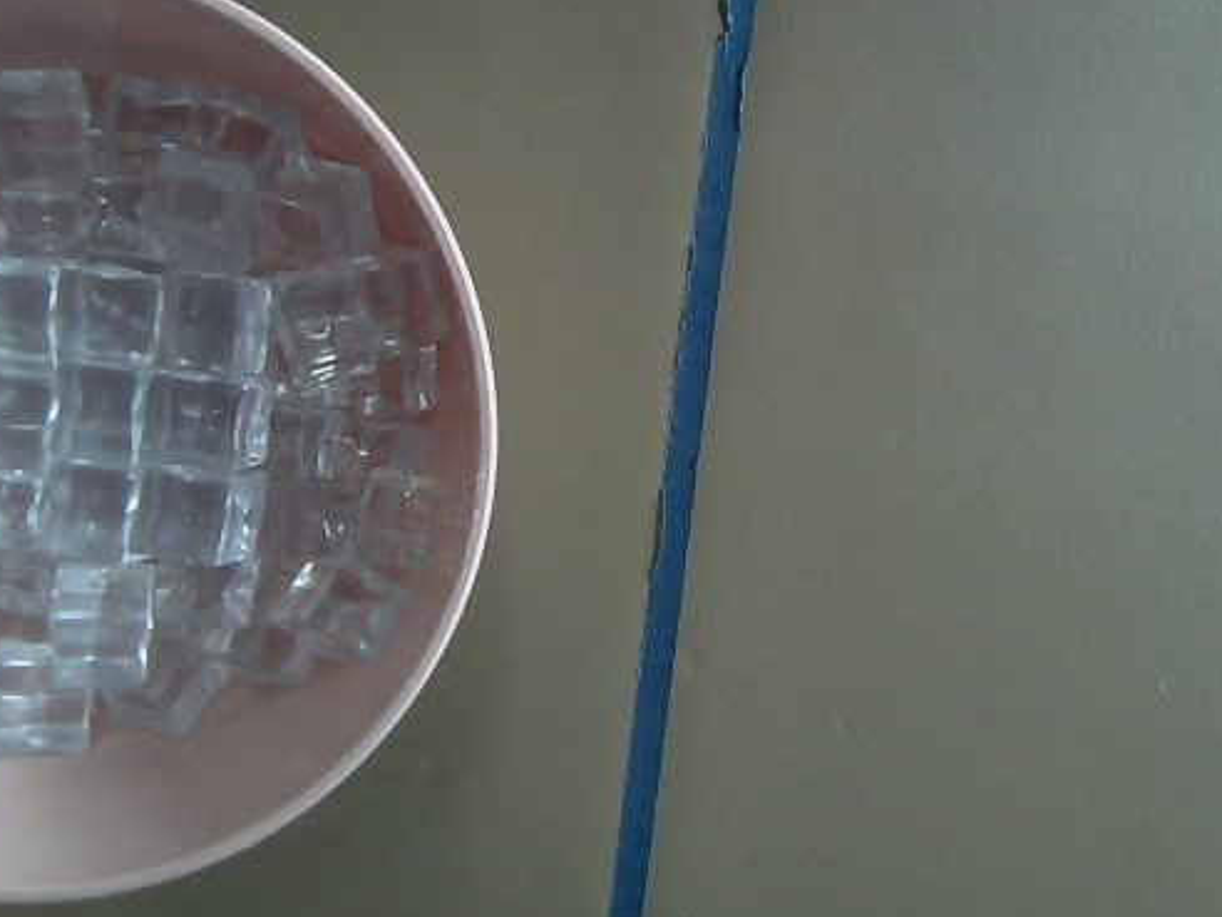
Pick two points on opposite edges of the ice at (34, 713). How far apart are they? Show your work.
Real size ≈ 2.7 cm
Edges: (34, 642), (34, 754)
Size in pixels = 754 - 642 = 112 px
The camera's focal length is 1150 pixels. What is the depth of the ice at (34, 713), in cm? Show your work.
Depth = focal length * real size / size in pixels = 1150 * 2.7 / 112 = 27.7 cm
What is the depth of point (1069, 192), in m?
0.34
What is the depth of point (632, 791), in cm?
34.3
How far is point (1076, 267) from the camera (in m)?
0.34
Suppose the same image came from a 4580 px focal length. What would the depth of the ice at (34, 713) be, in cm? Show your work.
Depth = focal length * real size / size in pixels = 4580 * 2.7 / 112 = 110.4 cm
